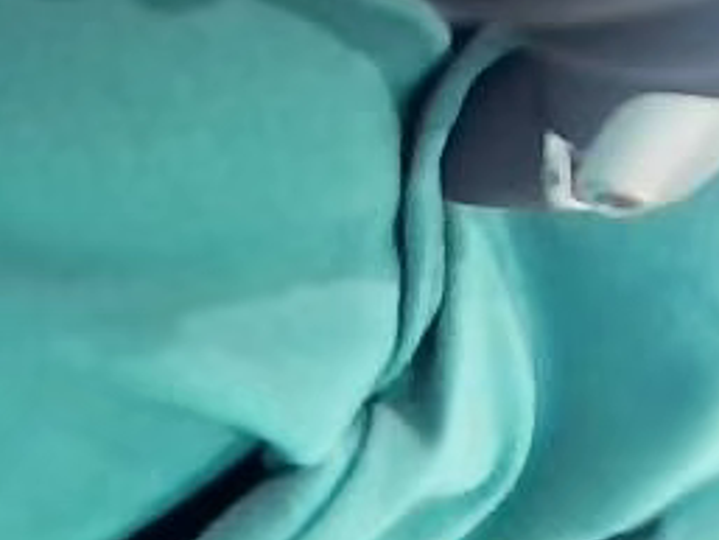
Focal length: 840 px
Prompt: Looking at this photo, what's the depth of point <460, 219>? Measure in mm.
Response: 108

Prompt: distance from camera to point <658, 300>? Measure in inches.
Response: 5.1

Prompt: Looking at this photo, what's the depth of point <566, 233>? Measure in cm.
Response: 12.1

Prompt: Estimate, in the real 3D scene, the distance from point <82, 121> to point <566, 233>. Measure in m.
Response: 0.072

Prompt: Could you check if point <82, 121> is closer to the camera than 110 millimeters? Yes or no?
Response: yes

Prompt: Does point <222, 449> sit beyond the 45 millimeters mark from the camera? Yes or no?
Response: yes

